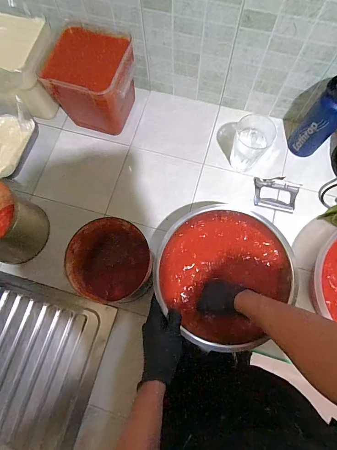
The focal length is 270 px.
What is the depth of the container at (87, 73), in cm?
65.7
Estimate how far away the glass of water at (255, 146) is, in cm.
64.8
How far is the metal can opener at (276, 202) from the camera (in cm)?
66.5
